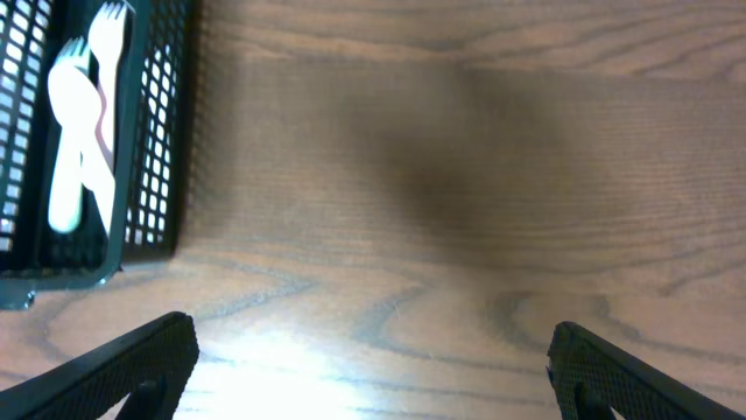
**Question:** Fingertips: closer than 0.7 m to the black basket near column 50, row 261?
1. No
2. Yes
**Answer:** 2

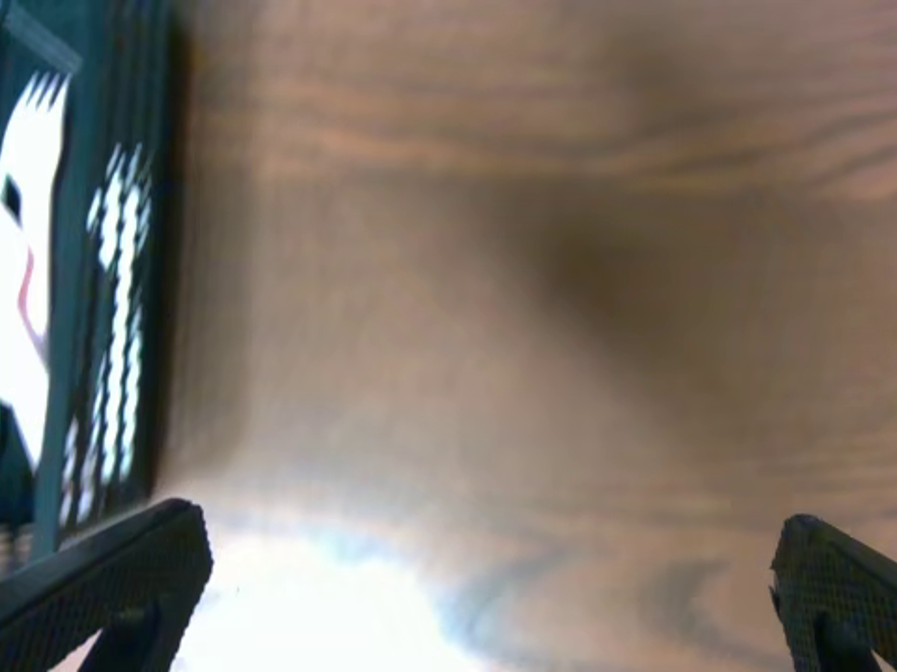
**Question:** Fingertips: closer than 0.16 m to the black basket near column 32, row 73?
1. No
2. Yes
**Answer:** 1

